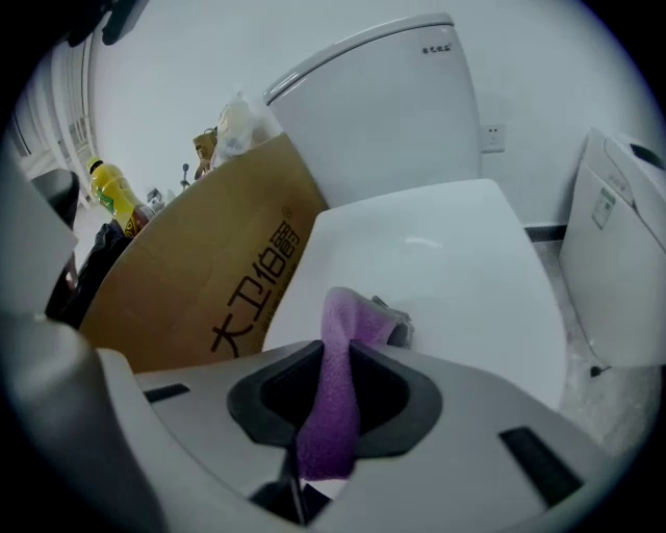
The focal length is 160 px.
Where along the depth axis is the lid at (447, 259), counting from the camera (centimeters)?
The lid at (447, 259) sits about 16.6 cm away.

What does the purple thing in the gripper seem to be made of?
Soft, fuzzy fabric

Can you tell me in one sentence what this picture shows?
A gripper holds a purple cloth over a white toilet with its lid closed, with a large brown board on the left and a white appliance or bin on the right.

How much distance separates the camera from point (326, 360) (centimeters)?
Roughly 9.5 cm.

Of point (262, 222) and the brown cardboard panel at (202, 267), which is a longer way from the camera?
Looks like point (262, 222).

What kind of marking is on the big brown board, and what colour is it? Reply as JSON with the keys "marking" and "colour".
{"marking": "Chinese characters", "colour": "black"}

